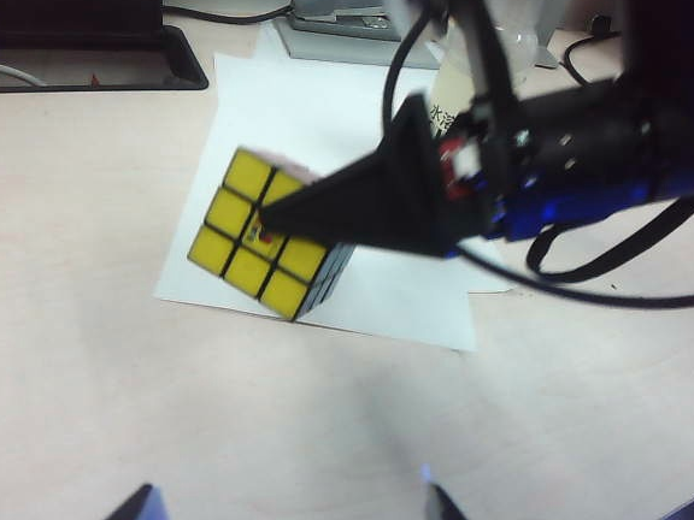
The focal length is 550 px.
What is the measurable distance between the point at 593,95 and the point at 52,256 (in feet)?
1.01

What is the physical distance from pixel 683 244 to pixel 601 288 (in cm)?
13.7

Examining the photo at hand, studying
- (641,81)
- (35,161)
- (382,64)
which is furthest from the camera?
(382,64)

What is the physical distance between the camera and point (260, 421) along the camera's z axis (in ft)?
0.97

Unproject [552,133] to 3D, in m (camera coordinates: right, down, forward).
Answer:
(0.080, -0.049, 0.215)

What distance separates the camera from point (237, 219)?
9.34 inches

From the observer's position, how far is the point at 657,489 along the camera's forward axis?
327mm

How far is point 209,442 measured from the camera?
0.919ft

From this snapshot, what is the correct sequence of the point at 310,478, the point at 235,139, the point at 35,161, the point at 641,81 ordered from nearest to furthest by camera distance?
1. the point at 641,81
2. the point at 310,478
3. the point at 35,161
4. the point at 235,139

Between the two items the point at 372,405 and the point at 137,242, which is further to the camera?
the point at 137,242

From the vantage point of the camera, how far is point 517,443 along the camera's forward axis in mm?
325

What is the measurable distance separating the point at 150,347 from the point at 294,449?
0.10 m

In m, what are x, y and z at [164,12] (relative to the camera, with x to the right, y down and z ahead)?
(-0.191, -0.259, 0.580)

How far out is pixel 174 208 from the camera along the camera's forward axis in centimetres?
38.9

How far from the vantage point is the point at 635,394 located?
37.4 centimetres

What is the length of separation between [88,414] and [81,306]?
0.07 m

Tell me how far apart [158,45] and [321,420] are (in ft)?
1.40

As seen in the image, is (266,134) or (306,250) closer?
(306,250)

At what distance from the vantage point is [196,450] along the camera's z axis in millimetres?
276

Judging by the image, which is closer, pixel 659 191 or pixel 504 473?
pixel 659 191

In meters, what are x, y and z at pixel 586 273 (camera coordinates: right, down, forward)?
(0.109, 0.006, 0.250)

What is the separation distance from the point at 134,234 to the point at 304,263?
0.595 ft

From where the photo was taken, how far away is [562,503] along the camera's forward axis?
305mm
